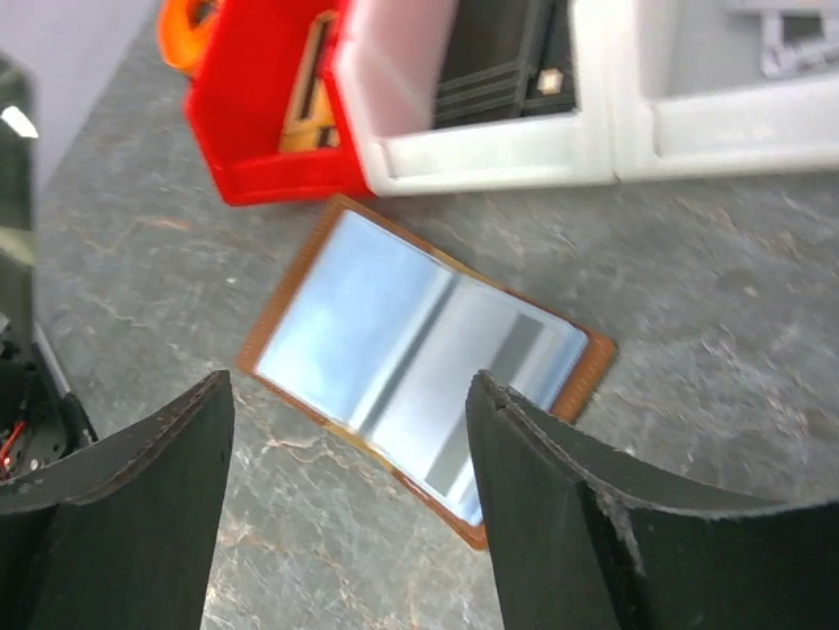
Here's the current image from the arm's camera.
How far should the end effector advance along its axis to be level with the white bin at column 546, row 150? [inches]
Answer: 4.8in
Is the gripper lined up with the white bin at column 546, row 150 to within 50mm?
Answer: no
